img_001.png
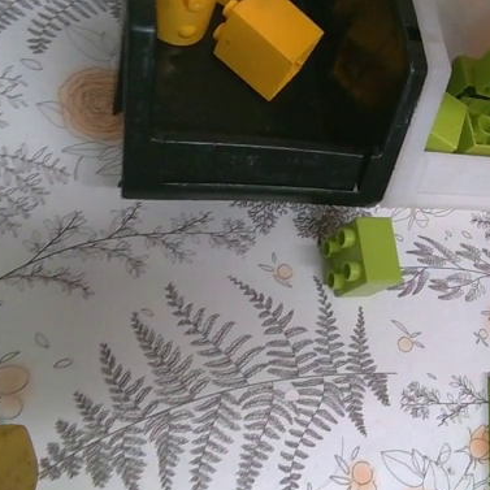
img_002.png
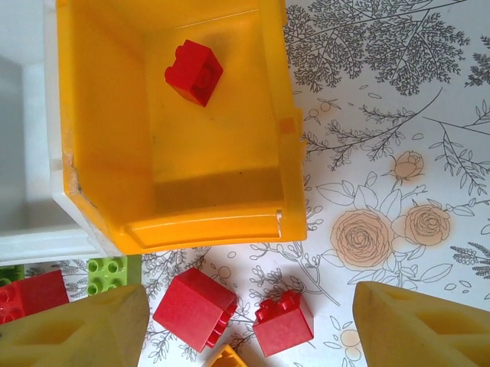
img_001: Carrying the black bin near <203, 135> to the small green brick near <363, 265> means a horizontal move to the right in the frame.
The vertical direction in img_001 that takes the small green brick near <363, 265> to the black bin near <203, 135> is up.
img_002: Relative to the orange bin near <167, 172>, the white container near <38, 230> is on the left in the image.
